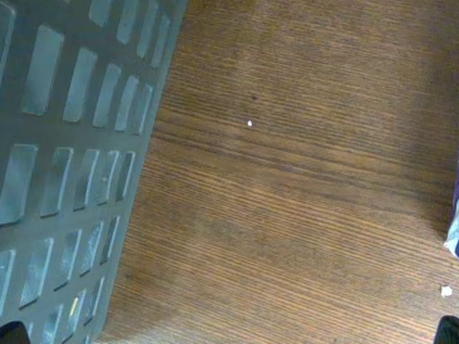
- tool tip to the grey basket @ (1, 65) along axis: 2 inches
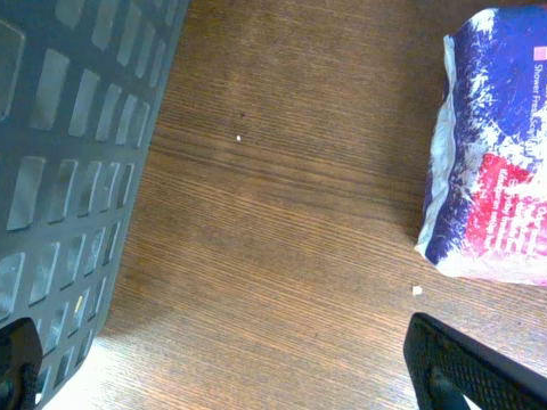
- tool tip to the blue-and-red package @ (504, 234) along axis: 3 inches
